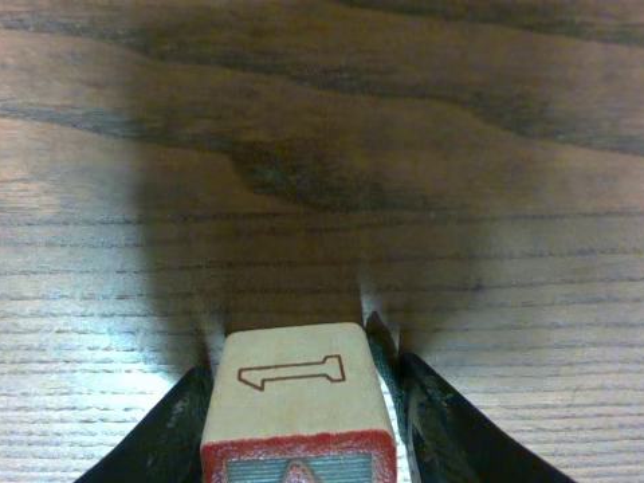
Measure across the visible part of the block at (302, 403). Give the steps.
Actual span ≈ 2.9 cm
Endpoints: (211, 403), (384, 403)
Span in the image = 384 - 211 = 173 px
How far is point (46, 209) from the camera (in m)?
0.083
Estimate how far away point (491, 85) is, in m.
0.076
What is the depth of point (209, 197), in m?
0.082
